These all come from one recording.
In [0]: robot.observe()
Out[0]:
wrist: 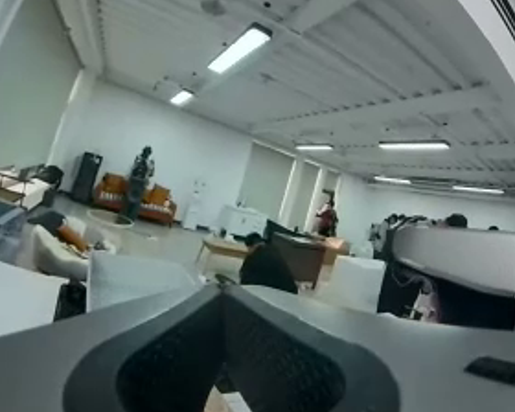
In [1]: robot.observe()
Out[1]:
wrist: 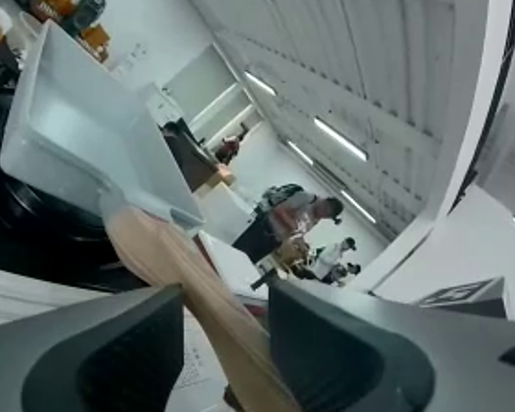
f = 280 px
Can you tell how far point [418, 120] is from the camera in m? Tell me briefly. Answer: Estimated at 2.73 m.
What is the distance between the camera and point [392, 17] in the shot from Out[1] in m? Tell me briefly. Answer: Approximately 1.82 m.
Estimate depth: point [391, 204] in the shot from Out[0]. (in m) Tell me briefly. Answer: The depth is 6.80 m.
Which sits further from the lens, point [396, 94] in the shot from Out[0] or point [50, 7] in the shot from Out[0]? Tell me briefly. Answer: I'd go with point [396, 94] in the shot from Out[0].
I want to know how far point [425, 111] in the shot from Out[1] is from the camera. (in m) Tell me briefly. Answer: I'd say 2.51 m.
